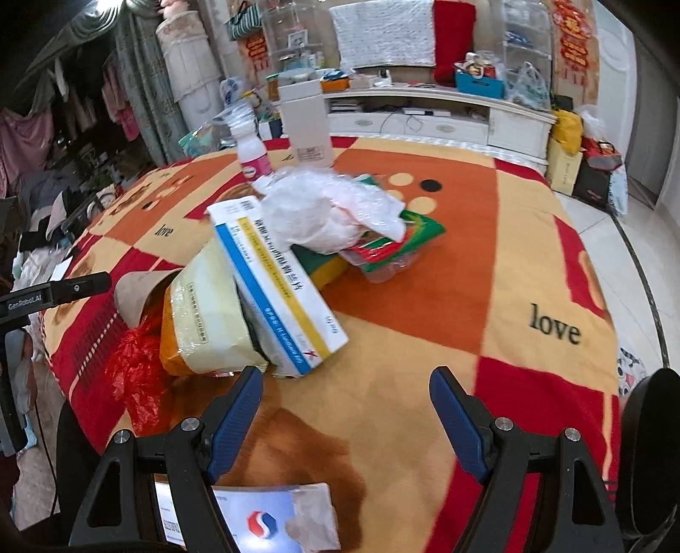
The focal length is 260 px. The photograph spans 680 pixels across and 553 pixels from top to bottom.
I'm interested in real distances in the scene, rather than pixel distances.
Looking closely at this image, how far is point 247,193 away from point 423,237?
11.43 inches

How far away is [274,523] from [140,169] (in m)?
3.346

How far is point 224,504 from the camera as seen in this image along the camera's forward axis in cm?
10.4

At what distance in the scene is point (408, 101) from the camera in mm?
1348

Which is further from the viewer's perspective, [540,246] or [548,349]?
[540,246]

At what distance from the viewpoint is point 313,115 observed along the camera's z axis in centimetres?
30.0

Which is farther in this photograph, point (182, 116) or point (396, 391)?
point (182, 116)

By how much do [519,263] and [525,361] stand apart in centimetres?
10.1

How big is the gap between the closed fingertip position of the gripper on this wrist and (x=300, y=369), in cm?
3.2

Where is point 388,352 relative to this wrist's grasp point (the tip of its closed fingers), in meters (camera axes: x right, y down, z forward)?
(0.030, -0.003, 0.045)

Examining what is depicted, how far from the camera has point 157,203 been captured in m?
0.452

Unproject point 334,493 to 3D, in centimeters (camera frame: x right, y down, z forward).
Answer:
(-0.4, 11.0, 12.1)

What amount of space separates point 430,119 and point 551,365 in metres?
1.709

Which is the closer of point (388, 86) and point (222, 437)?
point (222, 437)

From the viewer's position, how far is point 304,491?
0.372 feet

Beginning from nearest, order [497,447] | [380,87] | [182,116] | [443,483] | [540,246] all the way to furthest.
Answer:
[497,447], [443,483], [540,246], [380,87], [182,116]

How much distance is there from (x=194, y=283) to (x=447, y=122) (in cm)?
174.0

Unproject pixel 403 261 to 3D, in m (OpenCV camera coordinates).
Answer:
(0.048, -0.032, 0.200)

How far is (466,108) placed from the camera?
1228mm

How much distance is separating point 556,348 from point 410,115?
5.627 feet

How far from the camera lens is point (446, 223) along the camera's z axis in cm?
24.7

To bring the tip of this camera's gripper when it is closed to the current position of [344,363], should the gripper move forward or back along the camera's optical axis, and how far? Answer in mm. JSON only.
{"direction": "forward", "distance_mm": 44}

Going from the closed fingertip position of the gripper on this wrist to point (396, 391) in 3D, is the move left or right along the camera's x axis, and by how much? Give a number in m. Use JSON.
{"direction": "right", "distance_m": 0.033}

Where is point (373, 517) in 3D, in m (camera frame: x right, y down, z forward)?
(0.018, 0.121, 0.110)

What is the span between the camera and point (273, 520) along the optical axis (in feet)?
0.325

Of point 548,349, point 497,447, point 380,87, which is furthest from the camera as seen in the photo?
point 380,87

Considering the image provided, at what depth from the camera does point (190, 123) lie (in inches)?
64.66
